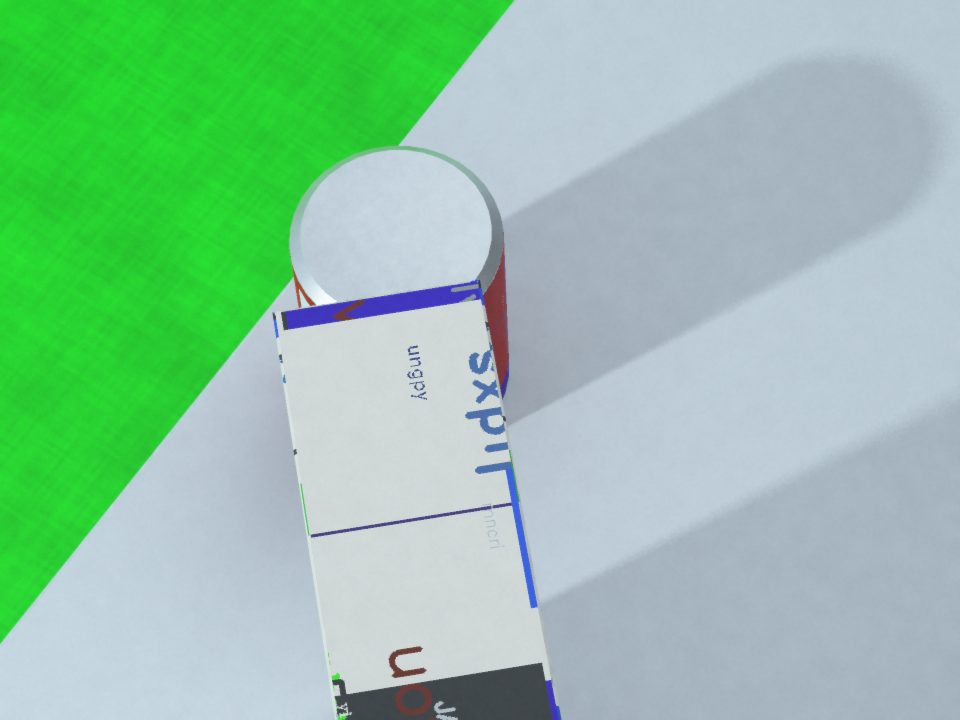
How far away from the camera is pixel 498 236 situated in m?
1.19

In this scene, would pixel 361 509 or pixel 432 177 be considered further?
pixel 432 177

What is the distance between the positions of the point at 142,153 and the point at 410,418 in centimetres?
122.5

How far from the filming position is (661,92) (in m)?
1.34

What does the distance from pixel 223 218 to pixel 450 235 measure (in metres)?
0.95

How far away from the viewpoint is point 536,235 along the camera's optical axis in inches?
51.74

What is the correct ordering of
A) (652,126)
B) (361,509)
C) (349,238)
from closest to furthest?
(361,509) < (349,238) < (652,126)

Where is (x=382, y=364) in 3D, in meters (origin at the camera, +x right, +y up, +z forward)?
(-0.027, -0.001, 0.952)

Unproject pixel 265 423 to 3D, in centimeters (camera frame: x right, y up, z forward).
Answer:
(-7.9, -2.3, 128.2)

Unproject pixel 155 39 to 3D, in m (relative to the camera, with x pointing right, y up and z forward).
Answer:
(-0.204, 0.202, 2.183)

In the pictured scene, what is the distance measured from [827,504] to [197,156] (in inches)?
37.37

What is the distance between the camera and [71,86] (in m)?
2.17

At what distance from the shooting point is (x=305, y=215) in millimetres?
1195

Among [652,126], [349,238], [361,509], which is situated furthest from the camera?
[652,126]

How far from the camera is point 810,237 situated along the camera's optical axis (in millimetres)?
1311

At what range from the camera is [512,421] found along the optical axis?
1.28m

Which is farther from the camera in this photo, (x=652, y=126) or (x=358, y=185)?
(x=652, y=126)

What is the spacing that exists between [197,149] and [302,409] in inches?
47.82

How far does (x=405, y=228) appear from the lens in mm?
1192

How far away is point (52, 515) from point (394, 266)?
0.89m

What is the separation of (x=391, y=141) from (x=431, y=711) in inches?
49.60

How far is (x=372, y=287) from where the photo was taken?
3.877 feet

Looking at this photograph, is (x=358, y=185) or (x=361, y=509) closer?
(x=361, y=509)
